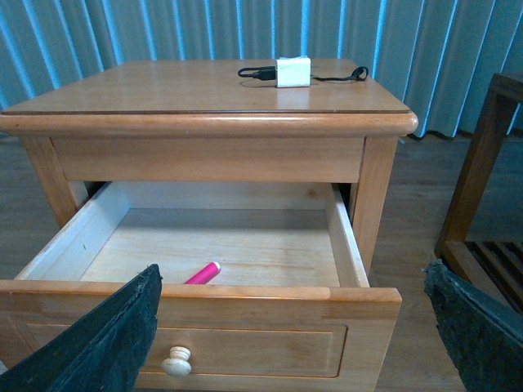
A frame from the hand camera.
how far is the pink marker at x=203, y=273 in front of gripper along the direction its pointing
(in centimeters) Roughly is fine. about 23 cm
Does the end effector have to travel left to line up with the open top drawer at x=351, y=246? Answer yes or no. no
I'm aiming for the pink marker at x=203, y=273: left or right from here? left
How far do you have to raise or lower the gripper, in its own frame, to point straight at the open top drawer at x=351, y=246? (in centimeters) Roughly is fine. down 15 cm
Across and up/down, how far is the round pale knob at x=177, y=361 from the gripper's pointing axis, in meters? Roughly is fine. left 0.08 m, down 0.19 m
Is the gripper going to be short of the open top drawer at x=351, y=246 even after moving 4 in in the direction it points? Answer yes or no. yes
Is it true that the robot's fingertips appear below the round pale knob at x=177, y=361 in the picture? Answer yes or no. no
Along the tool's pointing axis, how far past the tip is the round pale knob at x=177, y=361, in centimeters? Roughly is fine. about 9 cm
